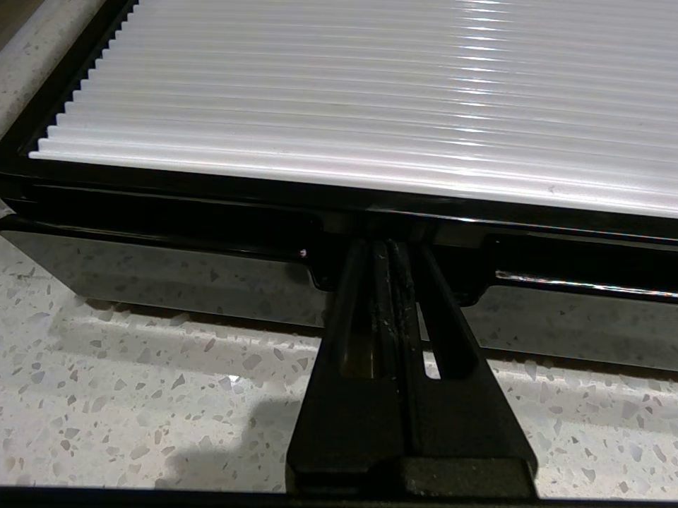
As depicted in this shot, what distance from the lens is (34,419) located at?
0.15m

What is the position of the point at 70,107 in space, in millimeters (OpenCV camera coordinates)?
(-75, -41, 130)

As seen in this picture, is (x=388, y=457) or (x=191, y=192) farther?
(x=191, y=192)

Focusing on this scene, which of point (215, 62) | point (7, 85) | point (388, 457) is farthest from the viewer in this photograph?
point (7, 85)

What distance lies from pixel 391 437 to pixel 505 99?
0.318 ft

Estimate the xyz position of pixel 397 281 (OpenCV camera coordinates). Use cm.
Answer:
(1.3, 0.6, 10.5)

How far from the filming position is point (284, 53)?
0.455 feet

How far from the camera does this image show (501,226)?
0.332 feet

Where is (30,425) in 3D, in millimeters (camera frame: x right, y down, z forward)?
(-99, 55, 148)

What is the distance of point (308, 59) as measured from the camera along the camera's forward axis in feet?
0.45

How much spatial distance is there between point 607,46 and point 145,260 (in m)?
0.15

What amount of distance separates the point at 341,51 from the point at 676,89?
9.5 cm

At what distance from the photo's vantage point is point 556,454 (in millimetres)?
137

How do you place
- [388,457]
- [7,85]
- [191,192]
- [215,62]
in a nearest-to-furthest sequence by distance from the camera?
1. [388,457]
2. [191,192]
3. [215,62]
4. [7,85]

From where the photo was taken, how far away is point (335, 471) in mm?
64

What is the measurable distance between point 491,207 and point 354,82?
0.180 ft

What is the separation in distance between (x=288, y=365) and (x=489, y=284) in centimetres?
7.5

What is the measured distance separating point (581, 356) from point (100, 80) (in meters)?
0.17

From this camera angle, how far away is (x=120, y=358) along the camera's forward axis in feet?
0.52

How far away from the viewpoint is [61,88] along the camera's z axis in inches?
5.26

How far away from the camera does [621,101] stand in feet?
0.40

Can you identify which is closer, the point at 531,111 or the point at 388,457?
the point at 388,457

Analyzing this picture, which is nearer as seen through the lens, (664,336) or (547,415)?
(664,336)
